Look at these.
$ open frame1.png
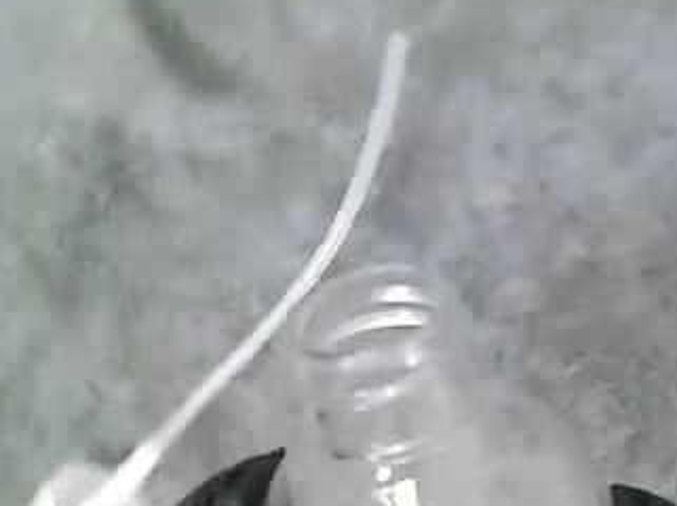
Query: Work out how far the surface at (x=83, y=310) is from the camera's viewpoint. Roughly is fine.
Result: Looking through the camera, the surface at (x=83, y=310) is about 0.20 meters away.
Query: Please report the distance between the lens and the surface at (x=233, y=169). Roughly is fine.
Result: The surface at (x=233, y=169) sits 0.19 meters from the camera.
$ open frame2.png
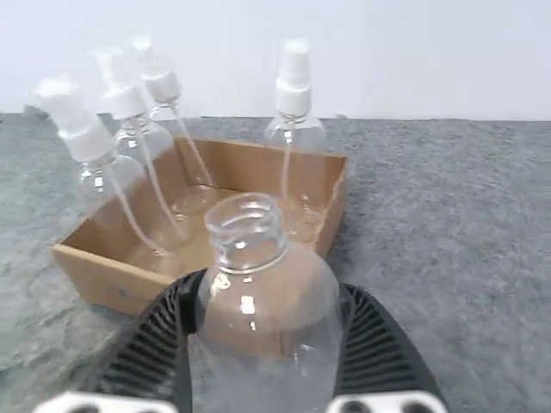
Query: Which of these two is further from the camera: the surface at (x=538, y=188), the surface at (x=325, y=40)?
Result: Depth comparison of the surface at (x=538, y=188) and the surface at (x=325, y=40): the farther is the surface at (x=325, y=40).
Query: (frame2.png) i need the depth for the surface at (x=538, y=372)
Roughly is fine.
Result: From where the picture was taken, the surface at (x=538, y=372) is about 0.21 meters away.
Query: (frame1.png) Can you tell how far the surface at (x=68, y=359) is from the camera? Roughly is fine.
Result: The surface at (x=68, y=359) sits 0.20 meters from the camera.
